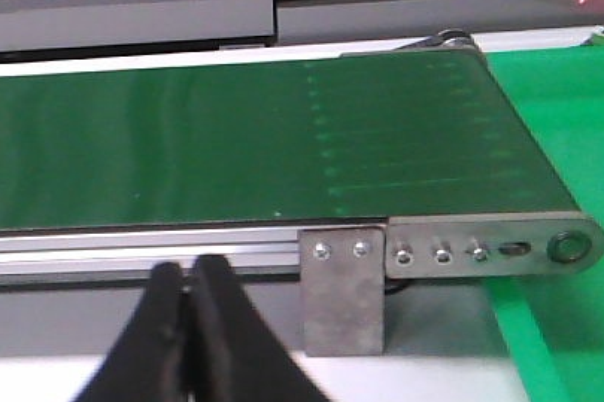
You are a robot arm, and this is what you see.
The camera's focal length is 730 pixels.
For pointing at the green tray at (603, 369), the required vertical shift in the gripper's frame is down.
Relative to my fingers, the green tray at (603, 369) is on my right.
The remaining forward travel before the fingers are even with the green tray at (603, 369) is 15 cm.
